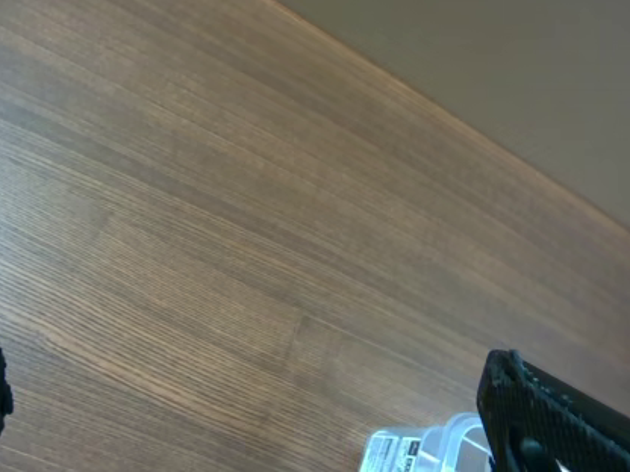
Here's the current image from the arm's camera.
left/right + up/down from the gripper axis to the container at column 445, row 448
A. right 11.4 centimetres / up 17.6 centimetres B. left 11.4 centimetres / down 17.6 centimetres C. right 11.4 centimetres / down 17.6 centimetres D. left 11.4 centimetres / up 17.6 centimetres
C
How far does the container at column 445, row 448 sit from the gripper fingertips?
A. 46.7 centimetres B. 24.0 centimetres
B
